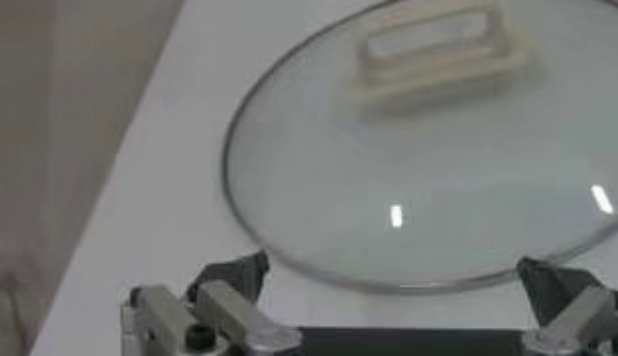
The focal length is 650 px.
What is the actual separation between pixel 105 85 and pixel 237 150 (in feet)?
1.55

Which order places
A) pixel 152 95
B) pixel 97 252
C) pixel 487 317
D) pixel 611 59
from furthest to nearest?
pixel 152 95 → pixel 97 252 → pixel 611 59 → pixel 487 317

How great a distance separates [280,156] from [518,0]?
0.21 meters

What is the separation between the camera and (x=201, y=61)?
0.53 m

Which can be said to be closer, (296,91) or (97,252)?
(97,252)

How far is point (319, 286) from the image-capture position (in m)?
0.32

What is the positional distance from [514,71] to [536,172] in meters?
0.09

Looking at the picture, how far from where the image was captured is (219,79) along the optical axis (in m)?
0.50

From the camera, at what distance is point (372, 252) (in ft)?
1.07

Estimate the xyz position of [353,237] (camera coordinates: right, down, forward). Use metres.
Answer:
(0.023, 0.030, 0.338)

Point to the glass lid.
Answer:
(457, 130)

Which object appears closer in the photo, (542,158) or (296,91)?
(542,158)

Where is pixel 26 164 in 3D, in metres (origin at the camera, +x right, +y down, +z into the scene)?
(-0.385, -0.022, 0.931)

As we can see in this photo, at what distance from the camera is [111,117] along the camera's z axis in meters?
0.87

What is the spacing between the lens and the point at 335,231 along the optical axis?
0.34 metres

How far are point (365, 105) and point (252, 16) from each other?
194 mm

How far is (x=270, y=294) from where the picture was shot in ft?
1.08

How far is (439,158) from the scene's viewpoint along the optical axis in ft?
1.17
